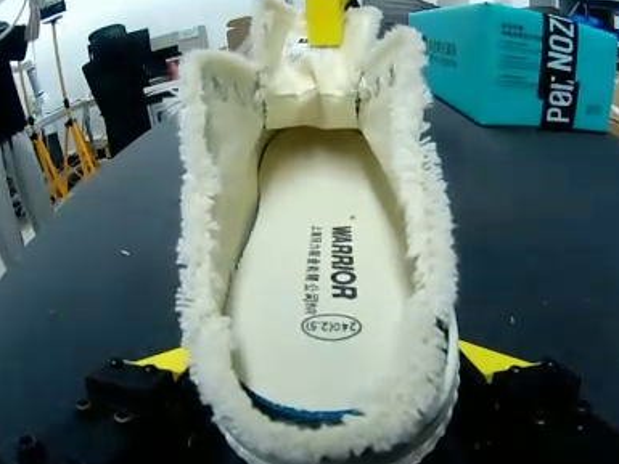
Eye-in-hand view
* **camera proximity point (563, 71) vs point (536, 331):** point (536, 331)
* **camera proximity point (475, 373) vs the shoe at (323, 434):** shoe at (323, 434)
* **camera proximity point (436, 354) vs point (550, 262):** point (436, 354)
* **estimated 3D distance, point (436, 354) to the shoe at (323, 434) (millimetres):** 28
* **lens-to-point (444, 458) distance (millimetres):** 79
* **point (219, 459) depth from viewpoint (millimetres):** 82
* **d(point (563, 71), point (536, 331)) (millimetres):** 356
